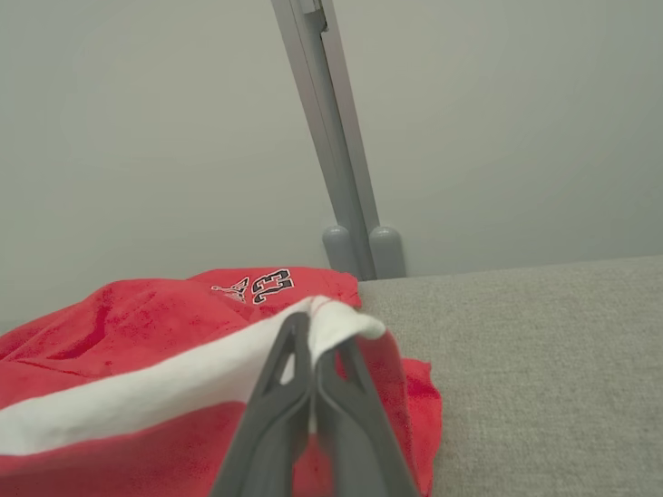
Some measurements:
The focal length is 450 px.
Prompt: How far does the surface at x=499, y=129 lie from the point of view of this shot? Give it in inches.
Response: 18.9 in

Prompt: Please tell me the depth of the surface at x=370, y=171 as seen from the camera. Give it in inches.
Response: 21.1 in

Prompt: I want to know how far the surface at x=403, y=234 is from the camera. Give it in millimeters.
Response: 578 mm

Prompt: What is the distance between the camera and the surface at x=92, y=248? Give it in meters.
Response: 0.703 m

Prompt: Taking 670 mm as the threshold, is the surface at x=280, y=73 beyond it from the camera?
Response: nope

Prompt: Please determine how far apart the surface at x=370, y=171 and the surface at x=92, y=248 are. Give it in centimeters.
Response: 47.1 cm

